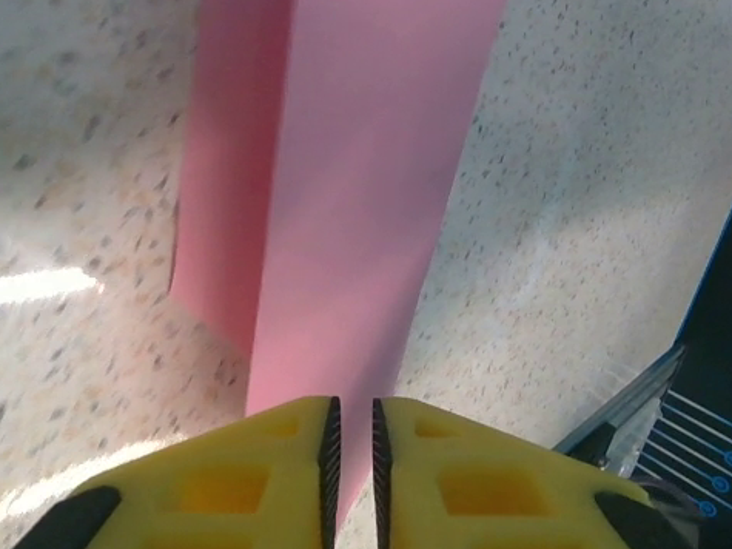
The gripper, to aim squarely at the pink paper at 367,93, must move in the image up.
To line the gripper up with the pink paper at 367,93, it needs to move 0.2 cm to the right.
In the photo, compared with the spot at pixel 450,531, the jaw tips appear higher.
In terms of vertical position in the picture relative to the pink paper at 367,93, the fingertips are further down.
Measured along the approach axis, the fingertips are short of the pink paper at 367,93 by 7.8 cm.
